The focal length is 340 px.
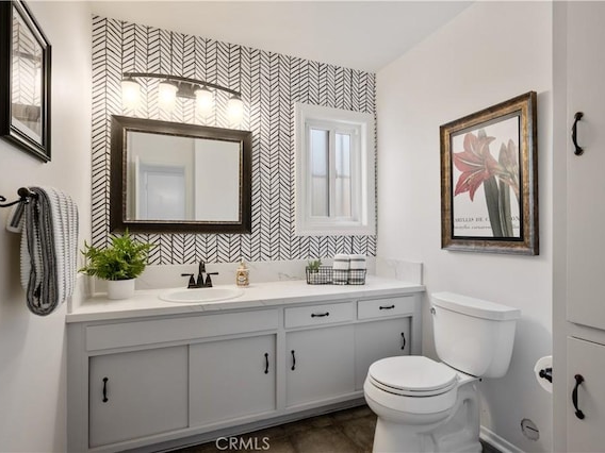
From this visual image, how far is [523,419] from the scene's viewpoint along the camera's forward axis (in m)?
1.70

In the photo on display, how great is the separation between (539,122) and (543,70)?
0.78 feet

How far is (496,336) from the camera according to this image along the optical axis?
1641 millimetres

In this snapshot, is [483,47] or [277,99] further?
[277,99]

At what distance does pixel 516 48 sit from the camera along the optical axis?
5.74ft

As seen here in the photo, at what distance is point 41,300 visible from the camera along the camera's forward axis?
960 millimetres

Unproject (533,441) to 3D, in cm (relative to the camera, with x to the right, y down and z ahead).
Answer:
(111, 104, 165)

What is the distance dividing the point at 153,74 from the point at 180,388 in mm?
1830

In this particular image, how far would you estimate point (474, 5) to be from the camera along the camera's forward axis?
6.46 ft

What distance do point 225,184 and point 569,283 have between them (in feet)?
6.55

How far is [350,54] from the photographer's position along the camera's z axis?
2556 millimetres

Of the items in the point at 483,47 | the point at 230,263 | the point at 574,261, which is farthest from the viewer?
the point at 230,263

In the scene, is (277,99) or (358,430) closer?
(358,430)

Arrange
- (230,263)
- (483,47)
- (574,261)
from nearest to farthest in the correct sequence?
(574,261) → (483,47) → (230,263)

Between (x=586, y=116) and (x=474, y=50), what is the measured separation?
52.7 inches

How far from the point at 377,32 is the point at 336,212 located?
130 centimetres

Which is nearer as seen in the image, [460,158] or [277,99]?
[460,158]

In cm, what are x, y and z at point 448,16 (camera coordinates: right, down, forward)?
(89, -128, 209)

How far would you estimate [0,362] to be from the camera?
90 cm

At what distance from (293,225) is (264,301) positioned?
2.63 ft

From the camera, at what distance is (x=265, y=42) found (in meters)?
2.40

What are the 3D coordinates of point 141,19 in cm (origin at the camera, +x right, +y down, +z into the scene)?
(-101, -129, 214)

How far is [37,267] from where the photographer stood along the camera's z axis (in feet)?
3.12
